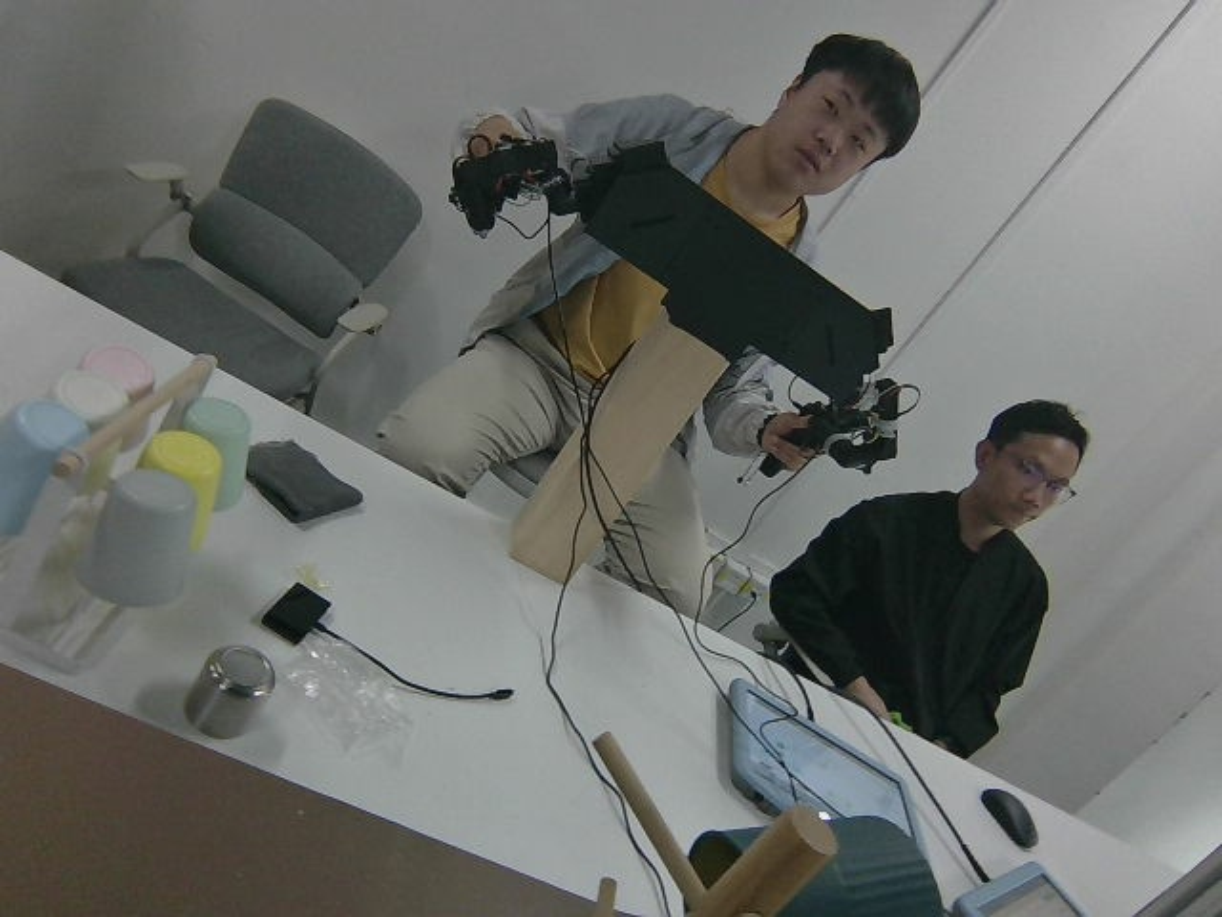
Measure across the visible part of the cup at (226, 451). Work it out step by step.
True span: about 8.7 cm
Edges: (206, 399), (242, 489)
Span in pixels = sqrt((242 - 206)^2 + (489 - 399)^2) = 97 px
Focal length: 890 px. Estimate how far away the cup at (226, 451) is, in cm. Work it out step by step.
Depth = focal length * true span / span in pixels = 890 * 8.7 / 97 = 79.8 cm
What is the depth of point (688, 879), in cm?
37.6
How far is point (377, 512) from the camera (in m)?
1.128
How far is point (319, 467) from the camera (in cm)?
110.3
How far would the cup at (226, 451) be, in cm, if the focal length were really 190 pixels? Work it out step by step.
Depth = focal length * true span / span in pixels = 190 * 8.7 / 97 = 17.0 cm
